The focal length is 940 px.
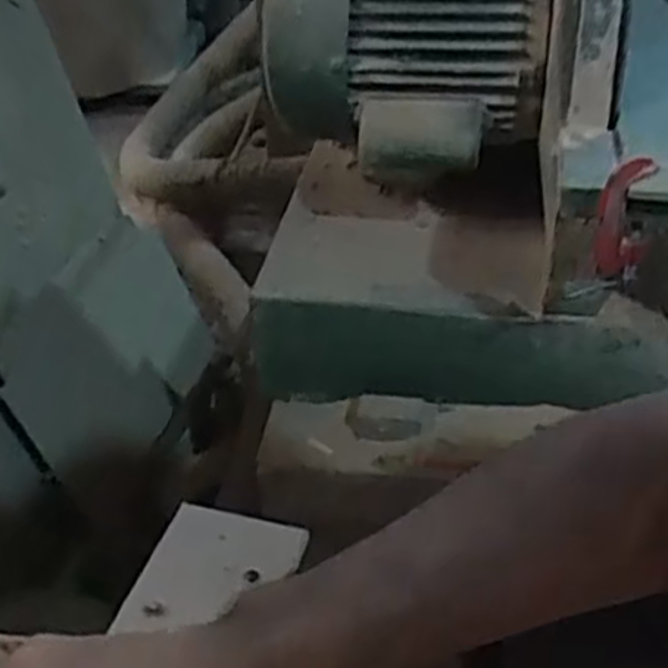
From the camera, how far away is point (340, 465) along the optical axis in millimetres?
796

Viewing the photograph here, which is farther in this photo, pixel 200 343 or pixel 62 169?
pixel 200 343

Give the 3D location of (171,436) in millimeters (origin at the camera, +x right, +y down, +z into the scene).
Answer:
(-202, 127, 1160)

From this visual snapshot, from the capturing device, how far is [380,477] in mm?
791

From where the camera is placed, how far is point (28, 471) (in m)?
1.064

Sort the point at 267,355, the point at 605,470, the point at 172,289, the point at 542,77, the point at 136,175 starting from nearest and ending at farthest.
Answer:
the point at 605,470
the point at 542,77
the point at 267,355
the point at 172,289
the point at 136,175

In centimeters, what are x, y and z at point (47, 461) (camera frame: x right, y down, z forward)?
(-33.2, 14.8, 107.8)

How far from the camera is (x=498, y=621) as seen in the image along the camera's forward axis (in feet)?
1.233

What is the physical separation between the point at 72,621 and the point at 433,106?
62.3cm

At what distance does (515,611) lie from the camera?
0.379m

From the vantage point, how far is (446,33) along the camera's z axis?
0.742 m

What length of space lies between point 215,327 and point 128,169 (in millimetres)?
475

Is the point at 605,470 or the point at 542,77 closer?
the point at 605,470

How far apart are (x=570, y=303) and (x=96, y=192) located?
2.358ft

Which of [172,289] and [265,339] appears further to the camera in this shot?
[172,289]

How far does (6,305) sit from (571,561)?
0.854 m

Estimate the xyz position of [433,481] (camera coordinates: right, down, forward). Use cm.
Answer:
(8.3, 12.4, 78.5)

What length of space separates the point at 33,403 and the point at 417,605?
81.2cm

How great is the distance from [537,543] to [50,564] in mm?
805

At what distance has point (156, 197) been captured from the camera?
1722mm

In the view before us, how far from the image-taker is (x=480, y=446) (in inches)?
31.17

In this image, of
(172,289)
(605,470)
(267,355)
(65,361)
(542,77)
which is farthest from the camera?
(172,289)

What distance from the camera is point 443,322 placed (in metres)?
0.783
